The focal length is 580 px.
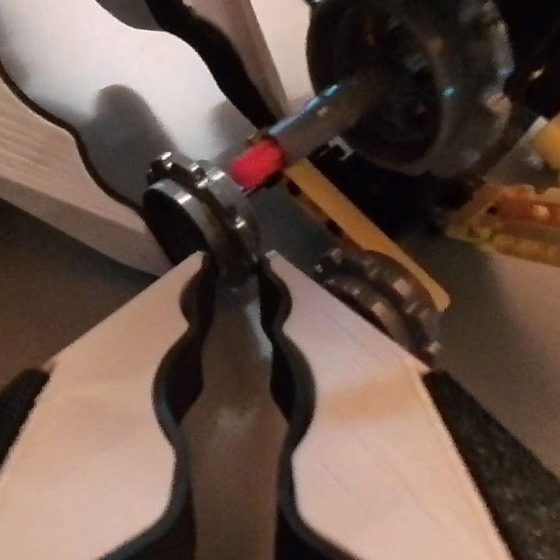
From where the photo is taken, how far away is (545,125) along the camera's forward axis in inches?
4.62

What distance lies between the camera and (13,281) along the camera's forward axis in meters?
0.166

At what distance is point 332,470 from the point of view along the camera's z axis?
3.03 inches

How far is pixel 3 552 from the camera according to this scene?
0.208 ft

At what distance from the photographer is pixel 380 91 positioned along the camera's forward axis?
96mm

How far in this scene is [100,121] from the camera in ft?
0.624
